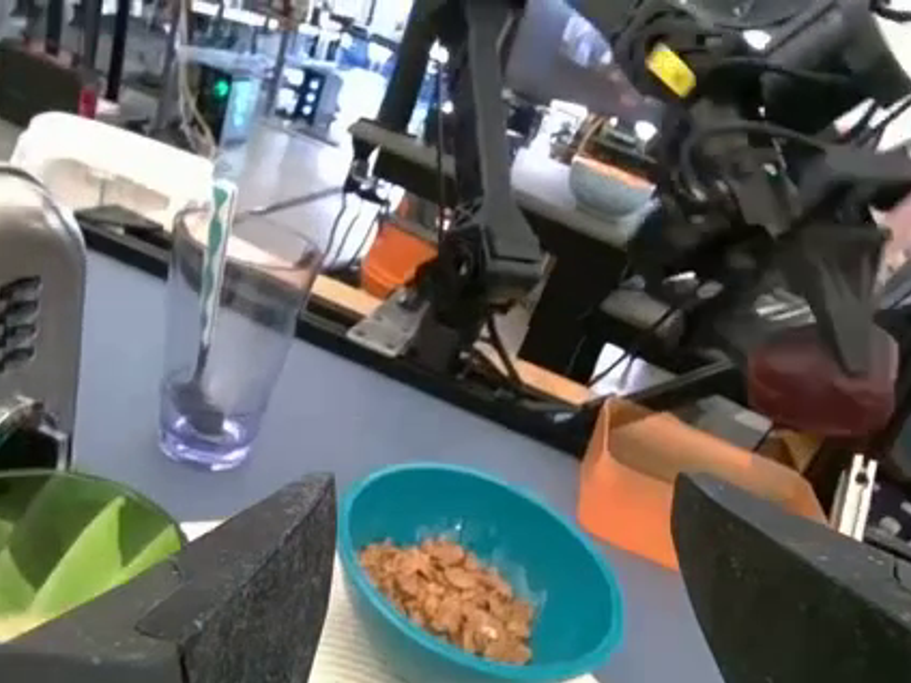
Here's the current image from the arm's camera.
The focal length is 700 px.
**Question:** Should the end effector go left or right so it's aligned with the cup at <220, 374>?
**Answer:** I'm going with left.

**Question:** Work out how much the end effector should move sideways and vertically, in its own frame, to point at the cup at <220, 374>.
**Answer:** Shift 5.8 inches to the left and 3.1 inches down.

